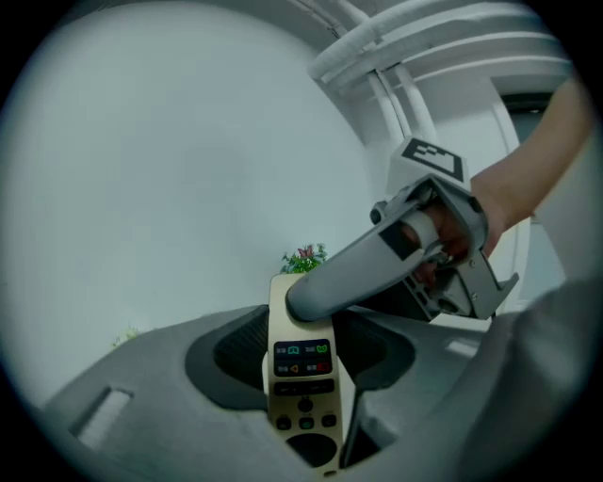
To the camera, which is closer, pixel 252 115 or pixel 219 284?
pixel 219 284

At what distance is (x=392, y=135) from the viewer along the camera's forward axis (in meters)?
0.680

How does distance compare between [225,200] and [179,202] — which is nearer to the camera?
[179,202]

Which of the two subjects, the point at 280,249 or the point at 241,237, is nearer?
the point at 241,237

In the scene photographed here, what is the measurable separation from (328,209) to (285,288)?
618mm

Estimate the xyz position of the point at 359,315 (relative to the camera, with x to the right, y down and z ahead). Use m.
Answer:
(0.030, 0.040, 0.067)

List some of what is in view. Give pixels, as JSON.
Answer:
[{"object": "cream remote control", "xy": [304, 377]}]

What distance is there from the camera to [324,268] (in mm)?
77

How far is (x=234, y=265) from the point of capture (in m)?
0.393

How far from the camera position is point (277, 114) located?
47.8cm

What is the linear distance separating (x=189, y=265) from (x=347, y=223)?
2.362ft

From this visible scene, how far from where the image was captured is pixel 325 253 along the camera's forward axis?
1.647ft

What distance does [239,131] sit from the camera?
388mm

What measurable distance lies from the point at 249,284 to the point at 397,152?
0.461m

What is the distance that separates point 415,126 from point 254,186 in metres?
0.992

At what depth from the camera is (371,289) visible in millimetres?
68

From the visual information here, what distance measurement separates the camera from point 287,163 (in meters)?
0.515

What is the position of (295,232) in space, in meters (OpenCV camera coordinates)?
(-0.025, -0.025, 0.536)
